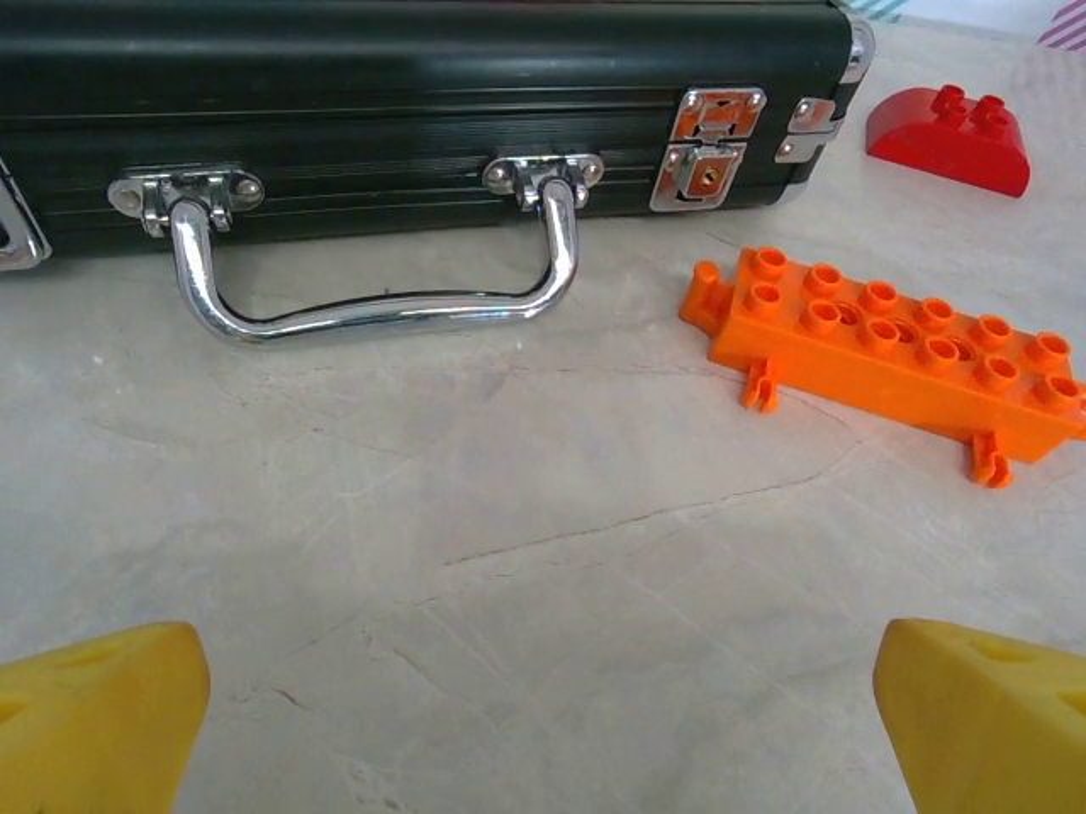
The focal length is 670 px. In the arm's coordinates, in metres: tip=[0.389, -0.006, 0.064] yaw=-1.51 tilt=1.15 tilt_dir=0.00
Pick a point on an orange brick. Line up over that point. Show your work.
Orange brick: at (891, 346)
Where the gripper would land: (504, 742)
Error right in the image ≈ 0.099 m
Error up in the image ≈ 0.093 m
Image right, in the arm's axes = (cos(yaw), sin(yaw)) = (cos(-1.51), sin(-1.51)) = (0.061, -0.998)
Image up, in the arm's axes = (-sin(yaw), cos(yaw)) = (0.998, 0.061)
Move = error right × image right + error up × image up = 0.099 × (0.061, -0.998) + 0.093 × (0.998, 0.061) = (0.099, -0.093) m
New position = tip + move = (0.389, -0.006) + (0.099, -0.093) = (0.488, -0.099) m
Length of the move = √(0.099² + (-0.093)²) = 0.136 m
Lined up before moving (within 0.02 m)? 0.136 ≥ 0.02, so no
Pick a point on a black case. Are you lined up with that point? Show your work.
Black case: at (425, 102)
Where the gripper would land: (504, 742)
Error right in the image ≈ -0.029 m
Error up in the image ≈ 0.132 m
Image right, in the arm's axes = (cos(yaw), sin(yaw)) = (cos(-1.51), sin(-1.51)) = (0.061, -0.998)
Image up, in the arm's axes = (-sin(yaw), cos(yaw)) = (0.998, 0.061)
Move = error right × image right + error up × image up = -0.029 × (0.061, -0.998) + 0.132 × (0.998, 0.061) = (0.130, 0.037) m
New position = tip + move = (0.389, -0.006) + (0.130, 0.037) = (0.519, 0.031) m
Length of the move = √(0.130² + 0.037²) = 0.135 m
Lined up (within 0.02 m)? 0.135 ≥ 0.02, so no
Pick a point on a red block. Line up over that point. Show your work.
Red block: at (951, 141)
Where the gripper would land: (504, 742)
Error right in the image ≈ 0.172 m
Error up in the image ≈ 0.218 m
Image right, in the arm's axes = (cos(yaw), sin(yaw)) = (cos(-1.51), sin(-1.51)) = (0.061, -0.998)
Image up, in the arm's axes = (-sin(yaw), cos(yaw)) = (0.998, 0.061)
Move = error right × image right + error up × image up = 0.172 × (0.061, -0.998) + 0.218 × (0.998, 0.061) = (0.228, -0.158) m
New position = tip + move = (0.389, -0.006) + (0.228, -0.158) = (0.617, -0.164) m
Length of the move = √(0.228² + (-0.158)²) = 0.277 m
Lined up before moving (within 0.02 m)? 0.277 ≥ 0.02, so no
